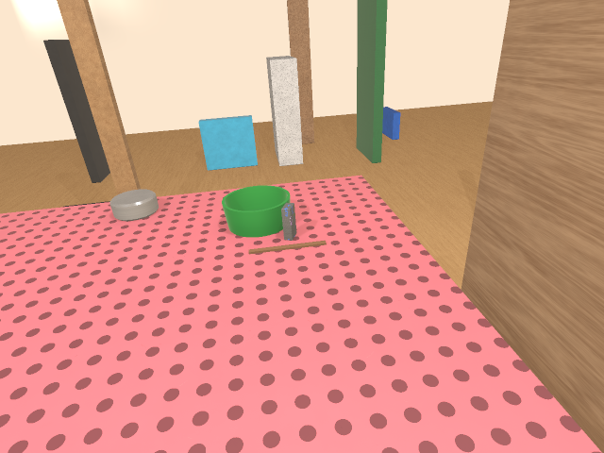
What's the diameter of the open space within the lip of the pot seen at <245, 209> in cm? 11.0 cm
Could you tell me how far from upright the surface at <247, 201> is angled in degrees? 6 degrees
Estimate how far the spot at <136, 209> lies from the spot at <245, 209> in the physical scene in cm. 20.7 cm
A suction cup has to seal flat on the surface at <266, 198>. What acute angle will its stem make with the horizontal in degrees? 6 degrees
